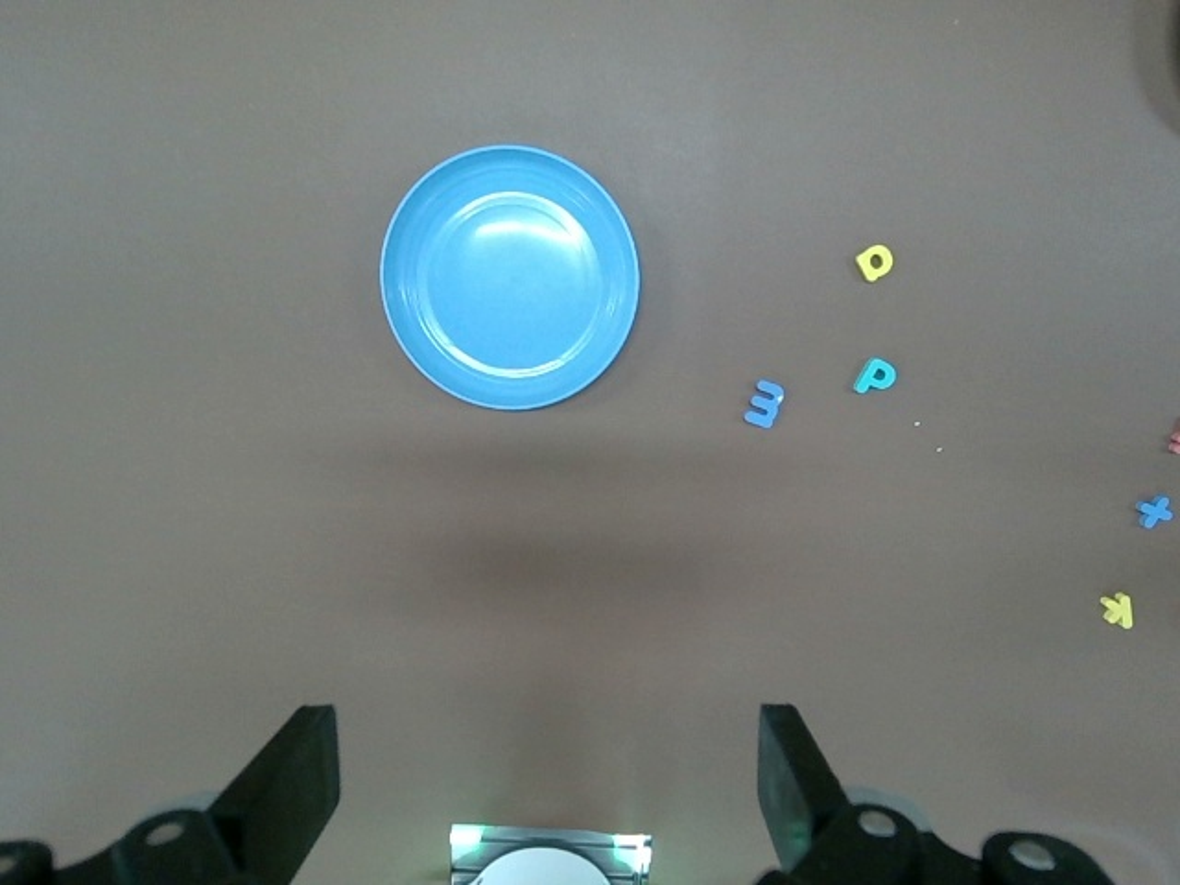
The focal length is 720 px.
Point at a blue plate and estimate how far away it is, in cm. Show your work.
Pixel: (509, 262)
Endpoints: (417, 185), (601, 369)
Apparent size = √((601 − 417)² + (369 − 185)²) = 260 px
Real size ≈ 19.6 cm
Depth = focal length × real size ÷ apparent size = 720 × 19.6 ÷ 260 = 54.3 cm
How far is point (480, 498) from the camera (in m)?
0.61
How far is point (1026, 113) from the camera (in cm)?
54.2
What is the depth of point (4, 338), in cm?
57.6
